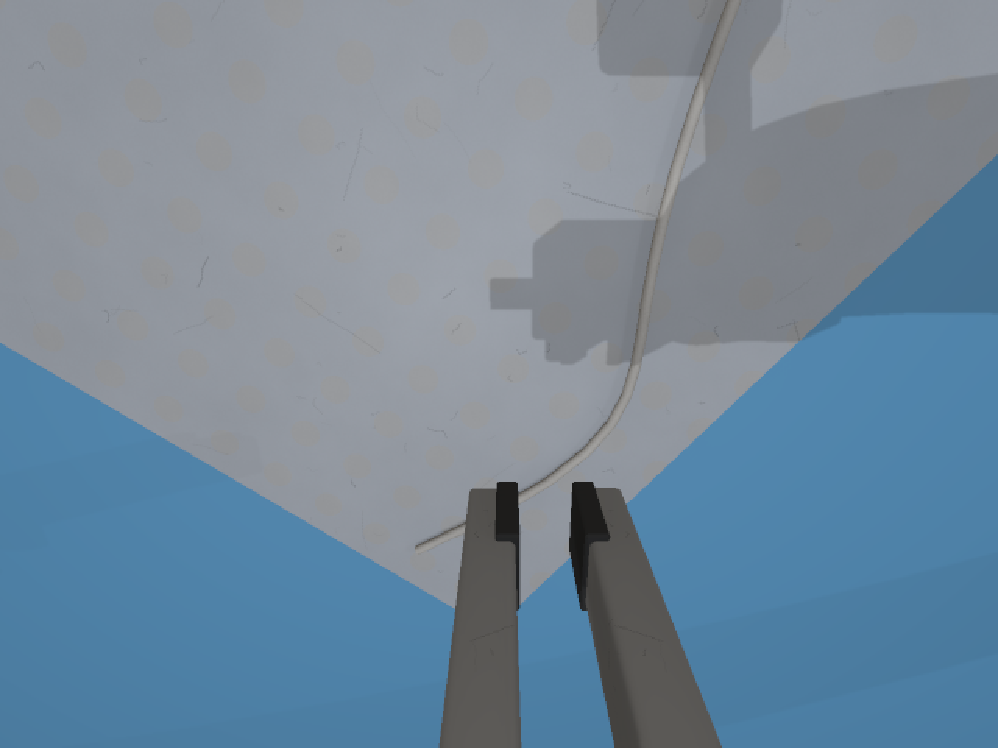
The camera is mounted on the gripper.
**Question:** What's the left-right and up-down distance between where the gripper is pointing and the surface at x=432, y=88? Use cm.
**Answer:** Left: 3.8 centimetres / up: 11.7 centimetres

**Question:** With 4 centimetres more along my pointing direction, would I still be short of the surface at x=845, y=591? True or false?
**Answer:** True

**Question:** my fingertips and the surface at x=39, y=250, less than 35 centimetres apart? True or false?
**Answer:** True

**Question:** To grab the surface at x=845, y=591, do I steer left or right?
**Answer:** Right

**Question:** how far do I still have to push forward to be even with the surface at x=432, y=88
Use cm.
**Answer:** Roughly 10.0 centimetres

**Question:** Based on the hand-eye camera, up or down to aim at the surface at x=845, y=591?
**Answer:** Down

